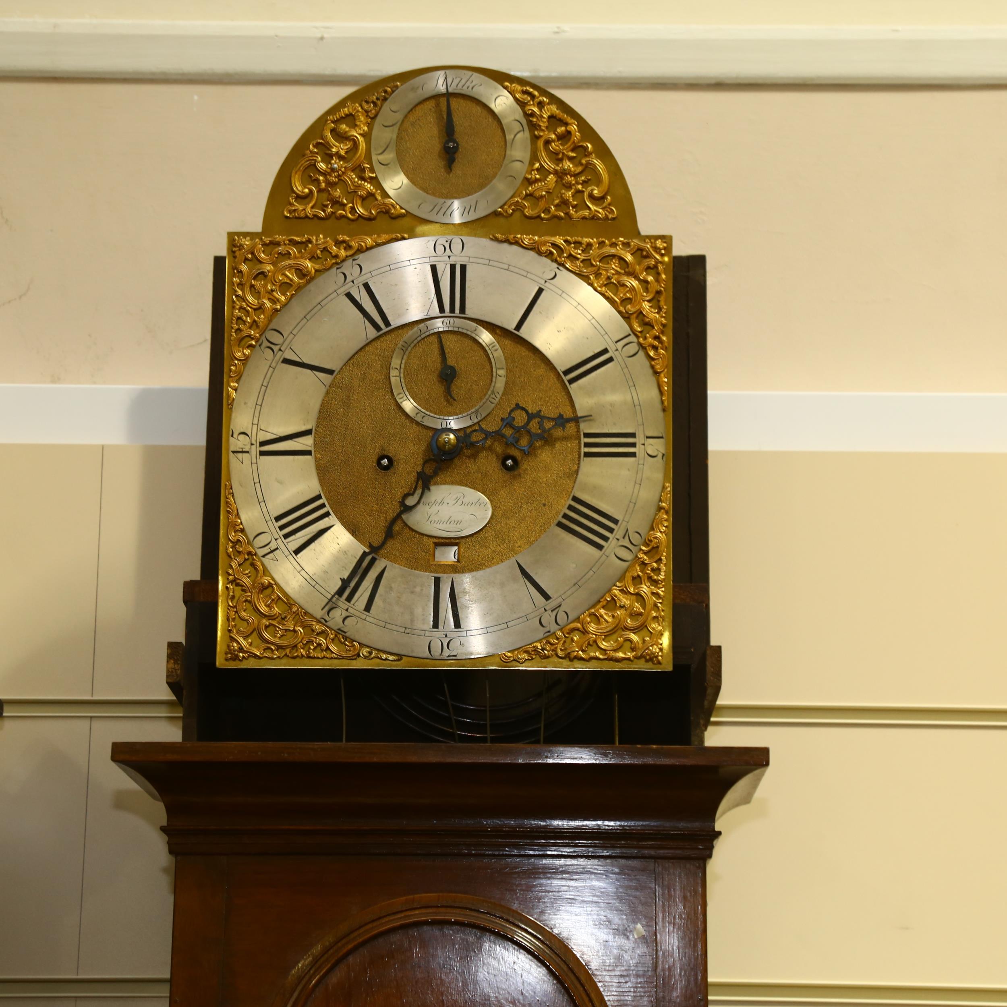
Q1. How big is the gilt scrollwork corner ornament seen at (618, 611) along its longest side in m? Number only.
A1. 0.16

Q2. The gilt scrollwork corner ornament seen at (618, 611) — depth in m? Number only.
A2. 1.38

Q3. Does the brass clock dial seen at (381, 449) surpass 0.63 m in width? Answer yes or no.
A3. no

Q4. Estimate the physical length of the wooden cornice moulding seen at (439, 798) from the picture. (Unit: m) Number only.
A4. 0.43

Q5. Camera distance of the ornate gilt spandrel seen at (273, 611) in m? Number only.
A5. 1.38

